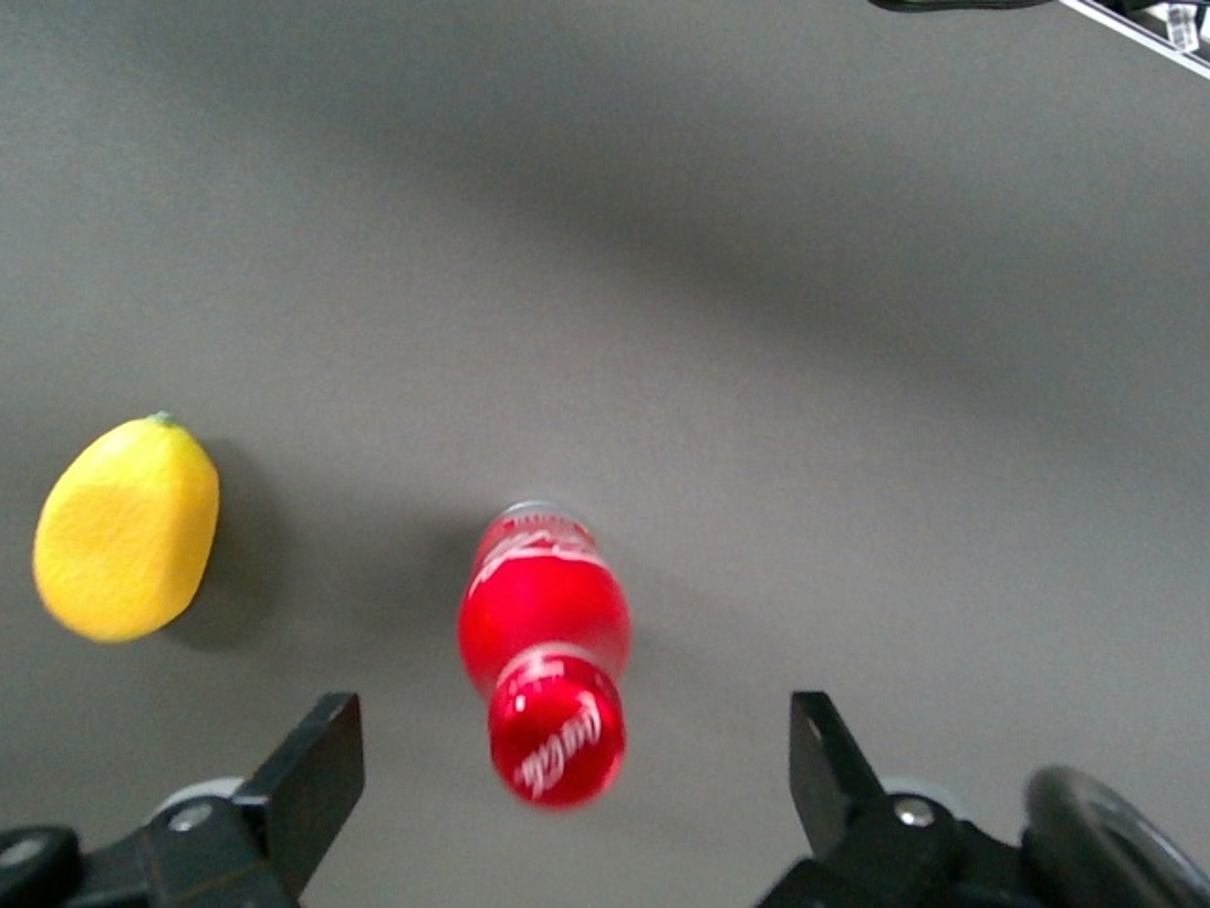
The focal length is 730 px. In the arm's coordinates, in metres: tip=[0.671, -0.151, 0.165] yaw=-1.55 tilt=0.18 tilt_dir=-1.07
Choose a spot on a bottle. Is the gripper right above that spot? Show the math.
Bottle: pixel (543, 619)
Where the gripper would land: (567, 705)
Error right in the image ≈ -0.003 m
Error up in the image ≈ 0.012 m
Image right, in the arm's axes = (cos(yaw), sin(yaw)) = (cos(-1.55), sin(-1.55)) = (0.021, -1.000)
Image up, in the arm's axes = (-sin(yaw), cos(yaw)) = (1.000, 0.021)
Move = error right * image right + error up * image up = -0.003 * (0.021, -1.000) + 0.012 * (1.000, 0.021) = (0.012, 0.003) m
Target = tip + move = (0.671, -0.151) + (0.012, 0.003) = (0.683, -0.148) m
Length of the move = sqrt(0.012^2 + 0.003^2) = 0.012 m
Lined up (within 0.02 m)? 0.012 < 0.02, so yes
